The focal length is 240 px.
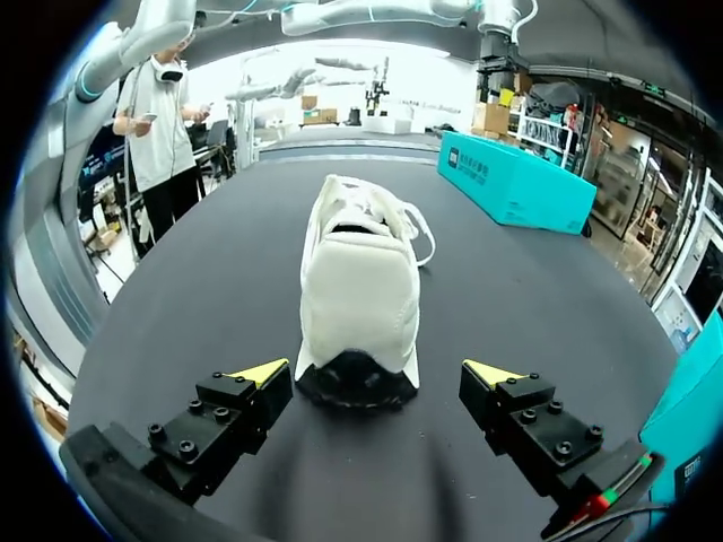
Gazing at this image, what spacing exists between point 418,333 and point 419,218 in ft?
0.407

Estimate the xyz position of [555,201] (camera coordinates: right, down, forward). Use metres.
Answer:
(0.374, -0.161, 0.378)

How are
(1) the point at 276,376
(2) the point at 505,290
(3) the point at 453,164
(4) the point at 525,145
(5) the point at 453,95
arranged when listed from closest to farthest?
(1) the point at 276,376 → (2) the point at 505,290 → (3) the point at 453,164 → (4) the point at 525,145 → (5) the point at 453,95

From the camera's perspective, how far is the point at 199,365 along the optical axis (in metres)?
0.156

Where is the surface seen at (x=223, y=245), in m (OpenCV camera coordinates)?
(-0.231, -0.049, 0.300)

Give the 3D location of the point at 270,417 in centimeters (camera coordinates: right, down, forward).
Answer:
(-4.7, 6.1, 8.4)

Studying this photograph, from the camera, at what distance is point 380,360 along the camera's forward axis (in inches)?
4.29

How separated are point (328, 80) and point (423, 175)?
6.496ft

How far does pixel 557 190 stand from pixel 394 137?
1385mm

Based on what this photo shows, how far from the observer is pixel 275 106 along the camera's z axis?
3.022 metres

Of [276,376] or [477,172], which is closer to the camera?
[276,376]

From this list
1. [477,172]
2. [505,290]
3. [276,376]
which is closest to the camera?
[276,376]

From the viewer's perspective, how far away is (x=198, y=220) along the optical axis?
36.6 cm

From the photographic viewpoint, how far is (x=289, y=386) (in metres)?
0.108

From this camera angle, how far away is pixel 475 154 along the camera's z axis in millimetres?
454

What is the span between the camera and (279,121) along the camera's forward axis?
322.9 centimetres

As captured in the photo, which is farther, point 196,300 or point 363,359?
point 196,300

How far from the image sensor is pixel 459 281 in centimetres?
26.7

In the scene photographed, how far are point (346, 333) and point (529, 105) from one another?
4.266 meters

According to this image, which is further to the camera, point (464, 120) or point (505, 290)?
point (464, 120)

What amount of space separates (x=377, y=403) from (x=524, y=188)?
16.93 inches

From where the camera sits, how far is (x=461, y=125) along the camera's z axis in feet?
11.411

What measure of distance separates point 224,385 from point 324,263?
6.4 cm
